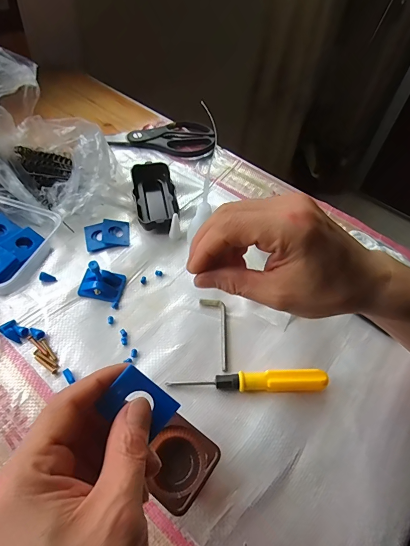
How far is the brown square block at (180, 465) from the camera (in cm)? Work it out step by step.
Opposite edges: (205, 435), (154, 498)
Real span parallel to the image plane ≈ 6.3 cm
Span in pixels = sqrt((205 - 154)^2 + (498 - 435)^2) = 81 px
Focal length ≈ 340 px
Depth = focal length * real span / span in pixels = 340 * 6.3 / 81 = 26.4 cm
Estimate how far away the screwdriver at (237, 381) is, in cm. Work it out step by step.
Opposite edges: (165, 384), (328, 379)
Real span parallel to the image plane ≈ 14.8 cm
Span in pixels = sqrt((328 - 165)^2 + (384 - 379)^2) = 163 px
Depth = focal length * real span / span in pixels = 340 * 14.8 / 163 = 30.9 cm
